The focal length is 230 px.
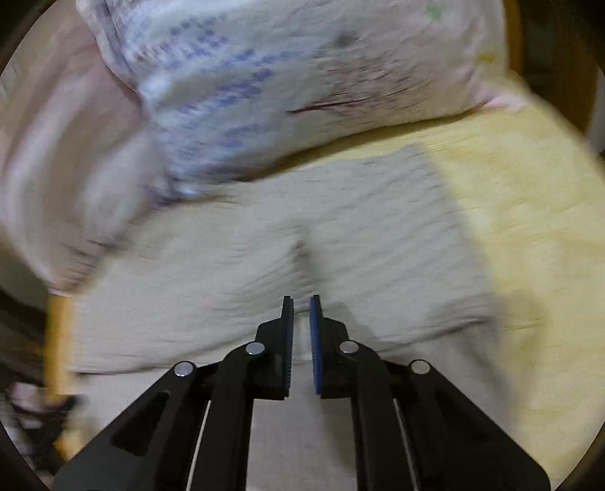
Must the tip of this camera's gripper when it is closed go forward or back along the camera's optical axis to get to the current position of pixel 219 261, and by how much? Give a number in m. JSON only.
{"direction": "forward", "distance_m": 0.044}

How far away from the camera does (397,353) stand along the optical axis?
0.344ft

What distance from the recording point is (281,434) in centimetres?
10.2

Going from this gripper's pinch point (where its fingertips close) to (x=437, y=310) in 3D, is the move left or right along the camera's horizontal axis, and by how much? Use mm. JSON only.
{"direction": "right", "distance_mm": 70}

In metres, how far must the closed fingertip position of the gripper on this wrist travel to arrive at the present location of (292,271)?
0.028

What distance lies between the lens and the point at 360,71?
143 millimetres

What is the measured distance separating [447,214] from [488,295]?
0.057 meters

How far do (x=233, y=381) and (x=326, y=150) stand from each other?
0.686 ft

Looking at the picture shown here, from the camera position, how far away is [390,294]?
0.118 metres

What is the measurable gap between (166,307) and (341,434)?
6.22 inches

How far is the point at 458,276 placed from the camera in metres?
0.105

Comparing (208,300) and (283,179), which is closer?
(208,300)

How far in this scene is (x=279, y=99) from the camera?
0.160 m

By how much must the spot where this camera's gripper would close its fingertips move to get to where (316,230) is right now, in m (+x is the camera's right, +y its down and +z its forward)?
(0.010, -0.047, 0.027)

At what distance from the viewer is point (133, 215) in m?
0.229

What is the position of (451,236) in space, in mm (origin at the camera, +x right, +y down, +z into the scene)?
(89, -6, 117)

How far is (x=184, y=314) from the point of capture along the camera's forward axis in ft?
0.505

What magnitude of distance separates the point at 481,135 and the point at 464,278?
178mm

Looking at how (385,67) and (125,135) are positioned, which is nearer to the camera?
(385,67)

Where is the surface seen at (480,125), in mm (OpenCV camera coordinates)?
(198, -133, 172)

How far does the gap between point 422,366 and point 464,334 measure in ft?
0.183

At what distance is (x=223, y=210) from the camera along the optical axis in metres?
0.207

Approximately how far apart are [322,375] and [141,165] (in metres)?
0.266

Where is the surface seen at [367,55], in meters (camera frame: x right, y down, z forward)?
(0.053, -0.151, 0.132)
